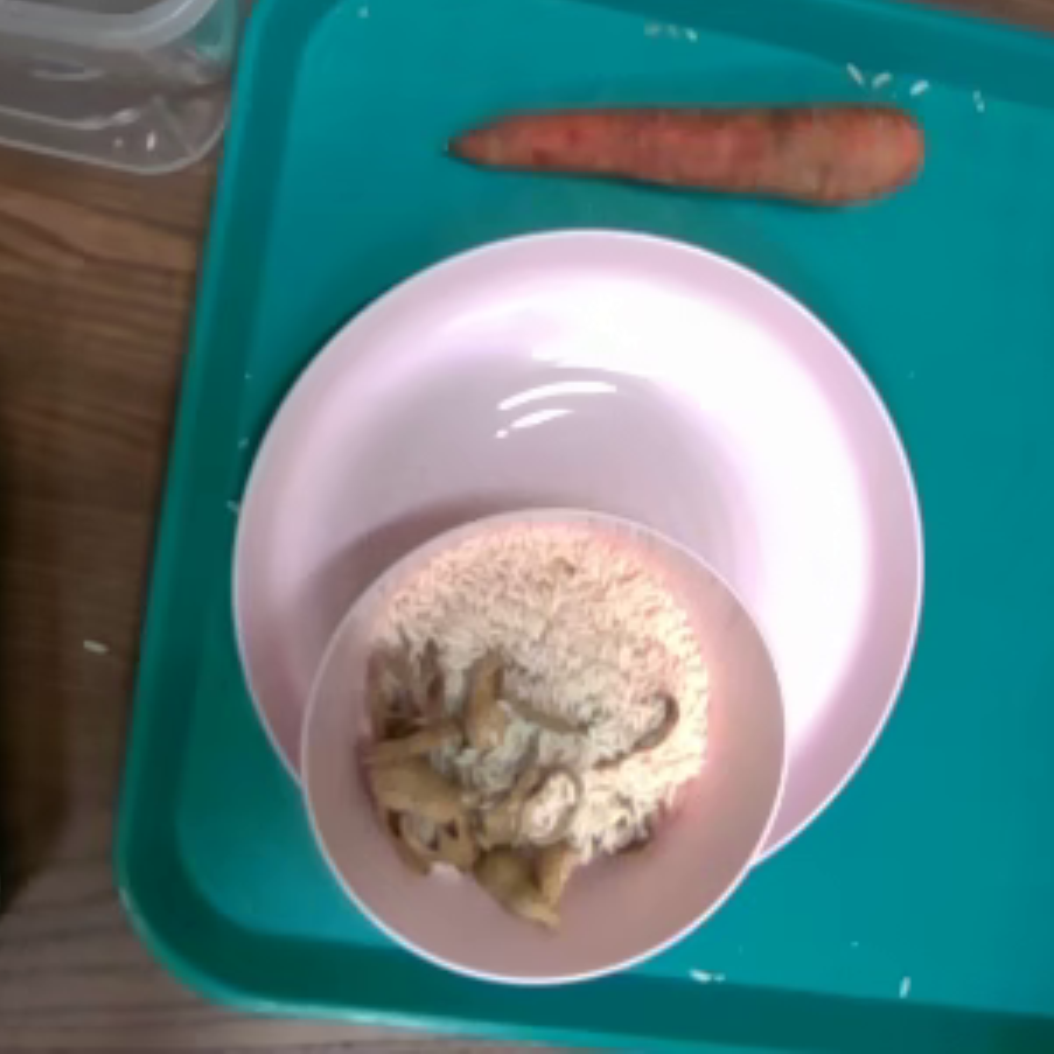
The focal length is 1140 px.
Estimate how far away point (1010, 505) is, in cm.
33.7
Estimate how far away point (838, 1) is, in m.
0.306
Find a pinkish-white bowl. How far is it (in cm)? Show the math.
Location: (646, 898)
Edge pixels: (372, 919), (717, 575)
Size in pixels = √((717 - 372)² + (919 - 575)²) = 487 px
Real size ≈ 12.3 cm
Distance = focal length × real size / size in pixels = 1140 × 12.3 / 487 = 28.8 cm
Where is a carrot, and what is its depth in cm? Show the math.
Location: (824, 155)
Edge pixels: (456, 155), (922, 155)
Size in pixels = 922 - 456 = 466 px
Real size ≈ 12.3 cm
Distance = focal length × real size / size in pixels = 1140 × 12.3 / 466 = 30.1 cm
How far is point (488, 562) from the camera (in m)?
0.307
